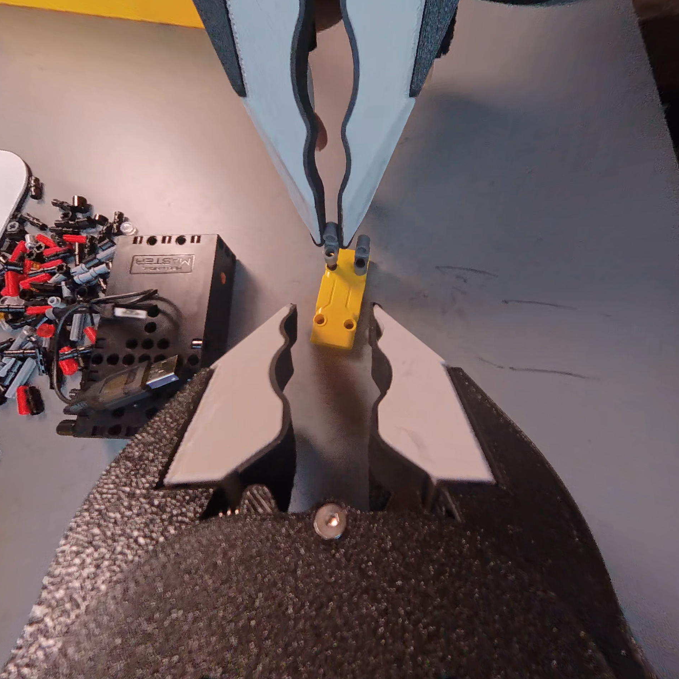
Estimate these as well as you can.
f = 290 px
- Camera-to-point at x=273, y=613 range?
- 4.2 cm
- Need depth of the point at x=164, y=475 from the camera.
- 6.3 cm
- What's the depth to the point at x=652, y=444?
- 13.6 cm
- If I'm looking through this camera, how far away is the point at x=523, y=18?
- 20.7 cm
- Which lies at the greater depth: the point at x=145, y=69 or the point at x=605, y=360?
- the point at x=145, y=69
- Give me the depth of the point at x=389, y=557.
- 4.8 cm
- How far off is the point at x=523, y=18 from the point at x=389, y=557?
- 33.5 cm
